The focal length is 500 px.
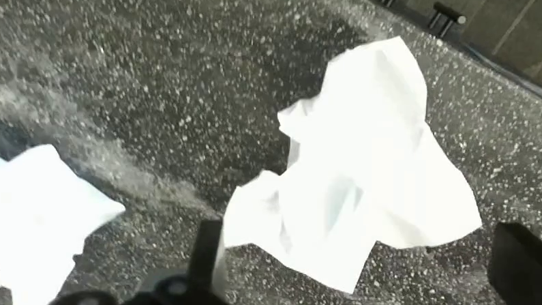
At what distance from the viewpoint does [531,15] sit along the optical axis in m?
1.127

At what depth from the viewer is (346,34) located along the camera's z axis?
14.01 inches

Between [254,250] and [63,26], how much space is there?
0.237 meters

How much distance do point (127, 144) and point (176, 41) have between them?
0.097m

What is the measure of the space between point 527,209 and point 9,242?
42.6 cm

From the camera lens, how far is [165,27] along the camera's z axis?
0.370 metres

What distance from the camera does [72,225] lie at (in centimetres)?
40.1

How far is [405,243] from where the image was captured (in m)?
0.404

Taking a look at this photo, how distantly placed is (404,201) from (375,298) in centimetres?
10.9

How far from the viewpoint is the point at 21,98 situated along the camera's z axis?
0.407 meters

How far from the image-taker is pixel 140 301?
0.116 metres

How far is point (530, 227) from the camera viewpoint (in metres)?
0.395

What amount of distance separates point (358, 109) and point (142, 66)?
0.166 metres

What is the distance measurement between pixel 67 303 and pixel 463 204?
331 mm

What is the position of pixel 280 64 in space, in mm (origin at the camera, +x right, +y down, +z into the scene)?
(7, -64, 370)

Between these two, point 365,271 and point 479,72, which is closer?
point 479,72

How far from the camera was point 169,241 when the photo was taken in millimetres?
441

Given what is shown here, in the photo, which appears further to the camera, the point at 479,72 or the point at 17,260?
the point at 17,260

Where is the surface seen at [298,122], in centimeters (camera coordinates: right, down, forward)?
(2.1, -2.3, 38.0)

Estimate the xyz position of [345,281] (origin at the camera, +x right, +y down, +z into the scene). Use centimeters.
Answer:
(6.5, 11.2, 43.2)
